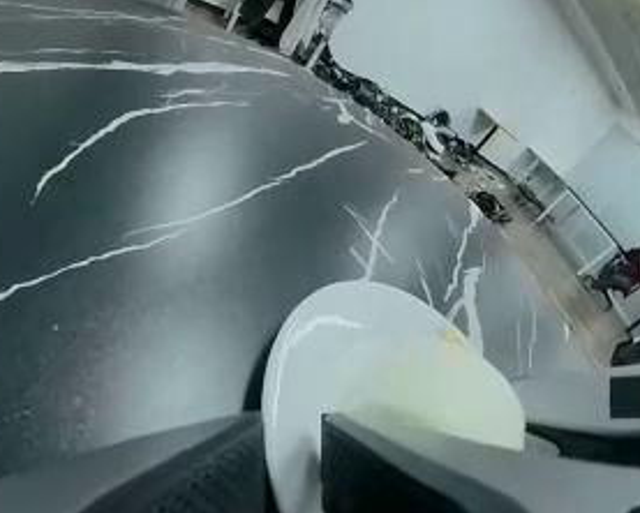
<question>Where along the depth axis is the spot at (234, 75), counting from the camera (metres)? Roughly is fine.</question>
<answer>0.31 metres</answer>
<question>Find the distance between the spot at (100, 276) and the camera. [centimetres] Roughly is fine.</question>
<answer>12 centimetres</answer>
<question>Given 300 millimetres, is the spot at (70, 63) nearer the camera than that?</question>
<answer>yes</answer>
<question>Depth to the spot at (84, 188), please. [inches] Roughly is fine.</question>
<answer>5 inches</answer>
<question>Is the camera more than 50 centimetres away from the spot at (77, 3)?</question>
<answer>no</answer>
